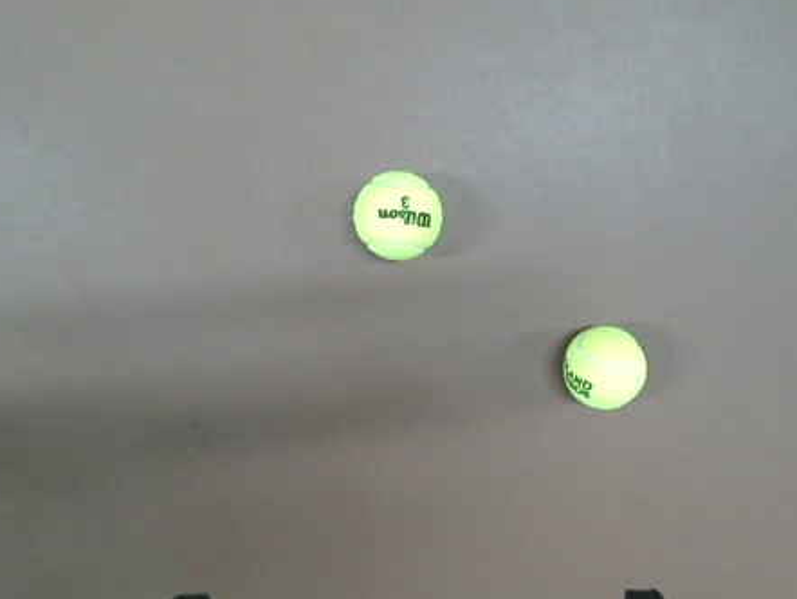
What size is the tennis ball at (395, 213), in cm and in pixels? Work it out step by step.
Actual size ~ 6.5 cm
Edges: (366, 184), (428, 246)
Apparent size = sqrt((428 - 366)**2 + (246 - 184)**2) = 88 px
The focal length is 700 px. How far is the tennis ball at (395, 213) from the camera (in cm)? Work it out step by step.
Depth = focal length * actual size / apparent size = 700 * 6.5 / 88 = 51.7 cm
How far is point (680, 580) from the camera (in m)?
0.658
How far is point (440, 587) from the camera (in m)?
0.660
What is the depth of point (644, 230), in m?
0.584
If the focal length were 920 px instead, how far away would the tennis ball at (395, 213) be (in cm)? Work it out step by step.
Depth = focal length * actual size / apparent size = 920 * 6.5 / 88 = 68.0 cm
